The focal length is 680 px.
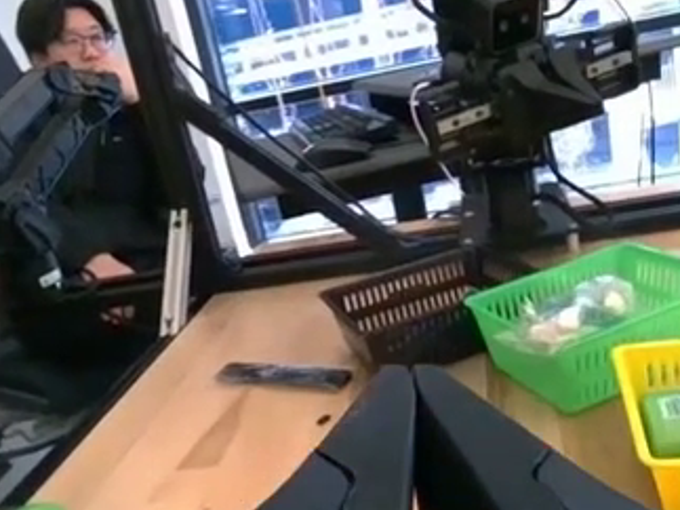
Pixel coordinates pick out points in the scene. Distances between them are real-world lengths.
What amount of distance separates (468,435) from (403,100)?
3.958ft

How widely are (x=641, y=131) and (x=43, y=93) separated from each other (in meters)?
2.81

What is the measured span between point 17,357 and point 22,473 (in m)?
1.14

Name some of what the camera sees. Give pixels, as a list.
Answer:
- seated person (125, 175)

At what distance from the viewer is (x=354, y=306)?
59.7cm

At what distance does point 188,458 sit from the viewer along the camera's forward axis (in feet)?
1.60

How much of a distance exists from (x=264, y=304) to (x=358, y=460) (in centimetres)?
69.6

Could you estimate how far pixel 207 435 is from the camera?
512mm

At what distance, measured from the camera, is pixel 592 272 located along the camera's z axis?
53.0cm

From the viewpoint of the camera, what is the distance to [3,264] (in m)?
0.90

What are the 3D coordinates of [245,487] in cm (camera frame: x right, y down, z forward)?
(-6.1, 15.0, 43.9)

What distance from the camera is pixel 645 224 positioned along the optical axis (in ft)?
2.37

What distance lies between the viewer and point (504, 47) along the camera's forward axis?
51.8 centimetres

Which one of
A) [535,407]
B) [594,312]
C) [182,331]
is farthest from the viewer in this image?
[182,331]

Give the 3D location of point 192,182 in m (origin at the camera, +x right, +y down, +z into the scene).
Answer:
(-0.167, -0.082, 0.787)

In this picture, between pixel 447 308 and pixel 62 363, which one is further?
pixel 62 363

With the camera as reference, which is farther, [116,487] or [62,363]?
[62,363]

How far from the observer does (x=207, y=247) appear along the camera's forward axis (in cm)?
81.0
